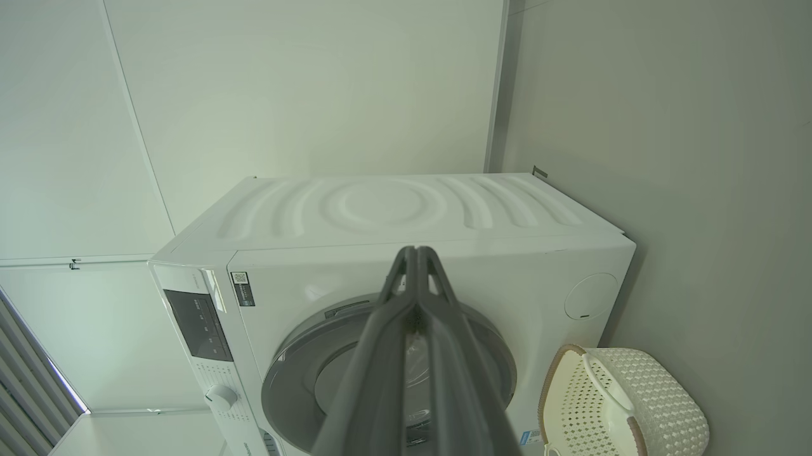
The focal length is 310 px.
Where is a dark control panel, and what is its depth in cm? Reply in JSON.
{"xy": [196, 323], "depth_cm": 50.7}
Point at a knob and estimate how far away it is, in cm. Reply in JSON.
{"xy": [221, 398], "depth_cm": 57.6}
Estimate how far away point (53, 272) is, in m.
1.092
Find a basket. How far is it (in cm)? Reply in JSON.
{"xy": [653, 405], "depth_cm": 44.6}
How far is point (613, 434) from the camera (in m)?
0.590
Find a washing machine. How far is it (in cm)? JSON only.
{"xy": [393, 209], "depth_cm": 68.0}
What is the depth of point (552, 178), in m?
0.818
